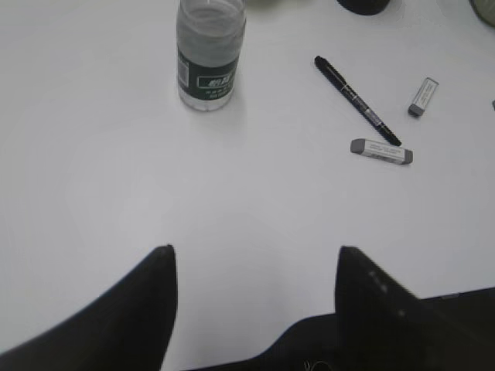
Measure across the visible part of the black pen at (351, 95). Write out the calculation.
True size ≈ 13.8 cm
Edge pixels: (315, 57), (398, 145)
Size in pixels = √((398 − 315)² + (145 − 57)²) = 121 px
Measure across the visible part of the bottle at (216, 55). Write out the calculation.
True size ≈ 5.3 cm
Edge pixels: (178, 55), (238, 55)
Size in pixels = 238 − 178 = 60 px
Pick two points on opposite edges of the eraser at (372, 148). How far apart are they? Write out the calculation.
True size ≈ 6.7 cm
Edge pixels: (351, 143), (412, 159)
Size in pixels = √((412 − 351)² + (159 − 143)²) = 63 px
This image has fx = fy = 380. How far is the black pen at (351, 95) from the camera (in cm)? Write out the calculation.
Distance = focal length × true size ÷ size in pixels = 380 × 13.8 ÷ 121 = 43.3 cm
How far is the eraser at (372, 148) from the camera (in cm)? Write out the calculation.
Distance = focal length × true size ÷ size in pixels = 380 × 6.7 ÷ 63 = 40.4 cm
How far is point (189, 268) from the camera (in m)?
0.34
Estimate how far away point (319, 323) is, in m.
0.34
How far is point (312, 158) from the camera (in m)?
0.40
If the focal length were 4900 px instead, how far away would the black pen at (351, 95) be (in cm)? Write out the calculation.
Distance = focal length × true size ÷ size in pixels = 4900 × 13.8 ÷ 121 = 558.8 cm
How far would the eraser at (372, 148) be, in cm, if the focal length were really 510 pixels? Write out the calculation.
Distance = focal length × true size ÷ size in pixels = 510 × 6.7 ÷ 63 = 54.2 cm
